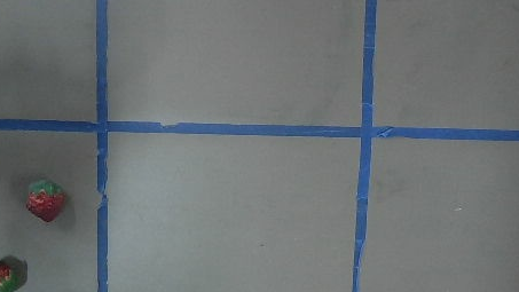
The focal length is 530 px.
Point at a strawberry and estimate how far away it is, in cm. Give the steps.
Position in the image: (47, 198)
Edges: (36, 215), (53, 182)
Apparent span = √((53 - 36)² + (215 - 182)²) = 37 px
Physical span ≈ 3.3 cm
Distance = focal length × physical span / apparent span = 530 × 3.3 / 37 = 47.3 cm
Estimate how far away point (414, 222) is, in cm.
49.4
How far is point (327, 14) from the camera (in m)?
0.473
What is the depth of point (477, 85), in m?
0.478
